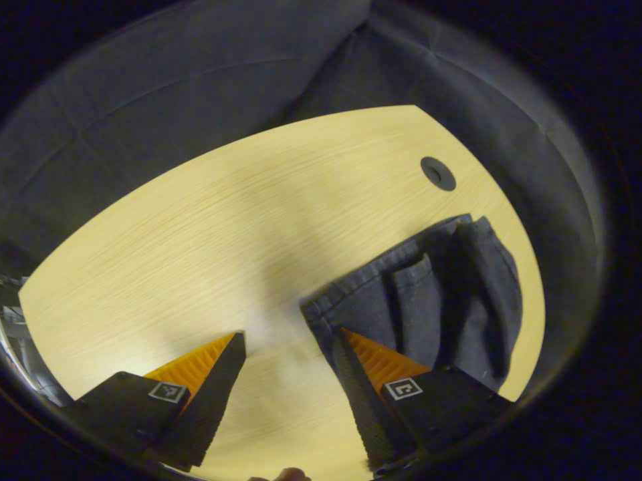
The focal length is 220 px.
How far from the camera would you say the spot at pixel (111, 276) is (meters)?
0.13m
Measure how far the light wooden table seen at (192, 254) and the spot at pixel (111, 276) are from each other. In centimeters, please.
10cm
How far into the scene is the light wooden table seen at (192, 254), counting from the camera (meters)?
0.16m
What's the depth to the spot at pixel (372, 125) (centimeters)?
26cm
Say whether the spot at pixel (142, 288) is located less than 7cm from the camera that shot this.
no
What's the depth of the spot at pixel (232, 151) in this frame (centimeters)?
20cm
